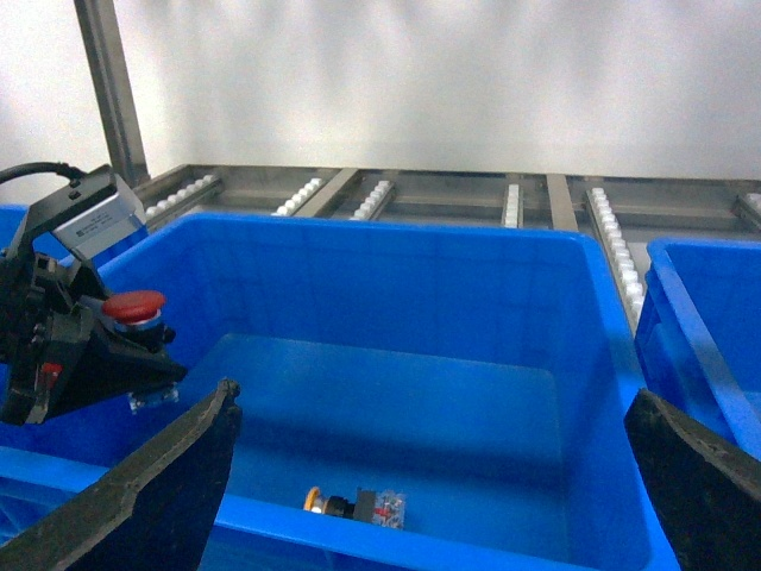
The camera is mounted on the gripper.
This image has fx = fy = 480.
**Tell me the sideways distance I'd have to cover to line up with the round red-capped push button at (131, 308).**
16.6 cm left or so.

**Which way is the blue crate at (450, 368), left or right of the gripper jaws?**
Right, judging by the image.

**Would a 7 cm advance of the TCP along its approach vector fall short of the round red-capped push button at (131, 308)? (Y/N)**
Y

**Is the blue crate at (450, 368) still farther away than 15 cm along the line the tool tip is pointing? (Y/N)**
Y

